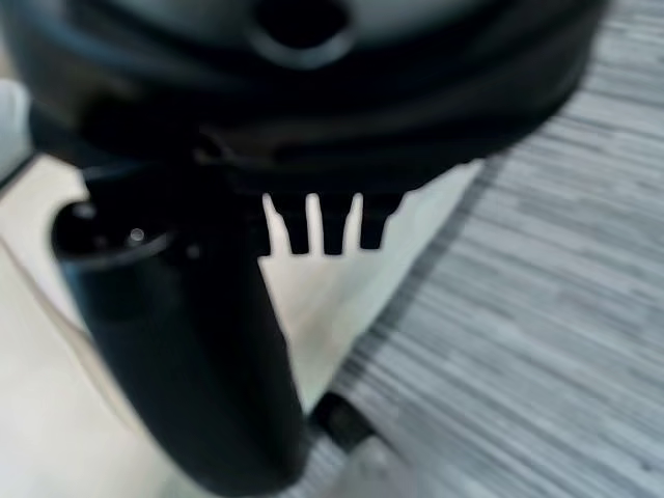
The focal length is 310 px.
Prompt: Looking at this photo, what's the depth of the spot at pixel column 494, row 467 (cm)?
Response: about 47.7 centimeters

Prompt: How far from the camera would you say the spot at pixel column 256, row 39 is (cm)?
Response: about 4.2 centimeters

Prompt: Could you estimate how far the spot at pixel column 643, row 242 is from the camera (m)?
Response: about 0.600 meters

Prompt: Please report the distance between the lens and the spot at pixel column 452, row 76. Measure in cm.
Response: about 4.7 centimeters

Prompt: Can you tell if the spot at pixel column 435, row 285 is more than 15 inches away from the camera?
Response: yes

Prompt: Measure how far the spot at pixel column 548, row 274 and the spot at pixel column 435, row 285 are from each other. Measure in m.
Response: about 0.211 meters

